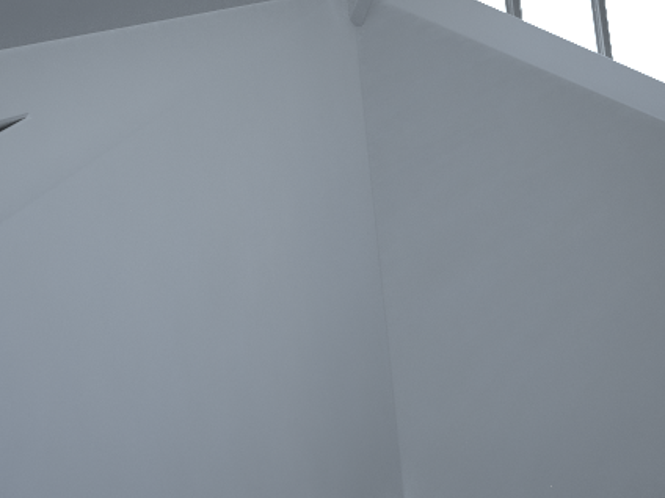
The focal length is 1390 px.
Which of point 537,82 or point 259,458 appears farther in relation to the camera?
point 537,82

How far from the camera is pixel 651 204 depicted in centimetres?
1652

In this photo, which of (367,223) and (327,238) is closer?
(327,238)

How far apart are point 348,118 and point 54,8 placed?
5.22 meters

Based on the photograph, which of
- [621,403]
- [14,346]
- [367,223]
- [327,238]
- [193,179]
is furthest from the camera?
[621,403]

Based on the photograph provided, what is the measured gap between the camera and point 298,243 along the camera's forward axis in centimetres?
1315

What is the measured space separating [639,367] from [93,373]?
820cm

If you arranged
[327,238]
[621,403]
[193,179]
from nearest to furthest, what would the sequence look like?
[193,179] → [327,238] → [621,403]

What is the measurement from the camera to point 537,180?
52.2 ft

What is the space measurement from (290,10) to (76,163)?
4444mm

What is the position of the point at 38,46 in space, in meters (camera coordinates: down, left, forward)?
(-1.45, 2.09, 10.10)

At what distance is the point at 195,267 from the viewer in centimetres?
1130

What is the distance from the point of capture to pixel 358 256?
14442mm

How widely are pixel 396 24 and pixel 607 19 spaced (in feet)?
11.2

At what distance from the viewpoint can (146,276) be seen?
1060cm

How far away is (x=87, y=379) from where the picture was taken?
31.9 ft

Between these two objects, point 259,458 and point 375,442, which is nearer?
point 259,458

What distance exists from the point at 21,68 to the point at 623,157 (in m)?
8.70

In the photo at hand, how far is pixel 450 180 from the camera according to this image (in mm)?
15456

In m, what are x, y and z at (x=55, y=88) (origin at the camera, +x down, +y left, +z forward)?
(-1.15, 1.96, 10.08)

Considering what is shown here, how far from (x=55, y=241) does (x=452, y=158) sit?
678 centimetres

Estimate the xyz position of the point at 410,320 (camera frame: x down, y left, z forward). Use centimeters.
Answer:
(77, -84, 1500)

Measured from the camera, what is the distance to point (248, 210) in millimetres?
12294
